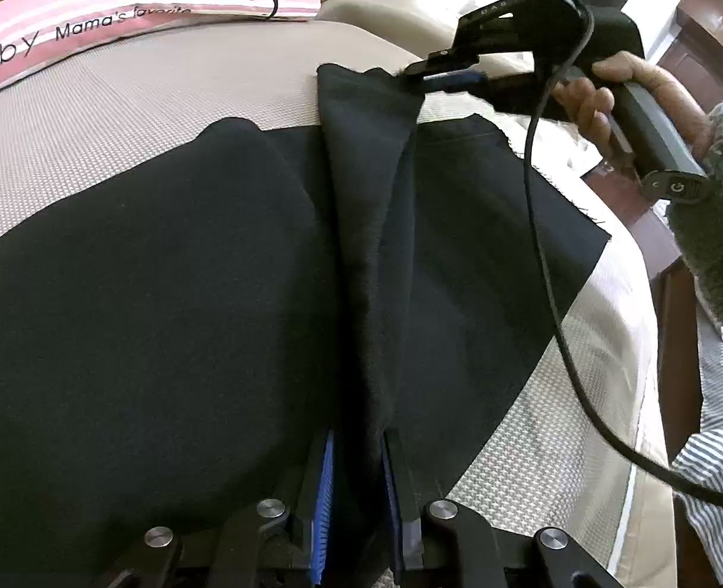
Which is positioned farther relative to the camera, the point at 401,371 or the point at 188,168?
the point at 188,168

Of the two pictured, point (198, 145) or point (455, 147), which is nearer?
point (198, 145)

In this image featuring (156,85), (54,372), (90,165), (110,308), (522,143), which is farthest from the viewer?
(522,143)

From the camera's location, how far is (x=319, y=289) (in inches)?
6.38

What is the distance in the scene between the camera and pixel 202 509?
0.10m

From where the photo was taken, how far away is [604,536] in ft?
0.45

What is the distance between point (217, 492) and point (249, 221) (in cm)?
12.4

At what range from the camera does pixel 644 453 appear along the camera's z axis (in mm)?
188

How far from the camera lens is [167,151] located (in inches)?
7.28

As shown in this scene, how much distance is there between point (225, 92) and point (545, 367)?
0.30 meters

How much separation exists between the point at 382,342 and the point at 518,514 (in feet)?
0.32

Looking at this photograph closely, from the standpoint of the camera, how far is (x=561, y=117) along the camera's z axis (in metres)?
0.20

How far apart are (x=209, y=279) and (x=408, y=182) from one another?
0.470ft

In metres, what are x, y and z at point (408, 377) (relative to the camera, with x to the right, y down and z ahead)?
(0.020, 0.035, 0.151)

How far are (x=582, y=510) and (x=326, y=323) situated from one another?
6.42 inches

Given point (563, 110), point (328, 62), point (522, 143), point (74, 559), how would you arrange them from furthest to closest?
1. point (522, 143)
2. point (328, 62)
3. point (563, 110)
4. point (74, 559)

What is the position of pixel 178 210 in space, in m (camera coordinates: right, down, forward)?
(-0.089, -0.044, 0.161)

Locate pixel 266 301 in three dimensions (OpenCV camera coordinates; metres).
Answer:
(-0.040, 0.003, 0.151)

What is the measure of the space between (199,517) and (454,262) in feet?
0.57

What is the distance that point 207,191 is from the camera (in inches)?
6.84

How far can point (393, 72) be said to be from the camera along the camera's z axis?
390 millimetres

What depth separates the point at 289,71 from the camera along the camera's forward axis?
301mm

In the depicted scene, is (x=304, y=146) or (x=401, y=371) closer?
(x=401, y=371)
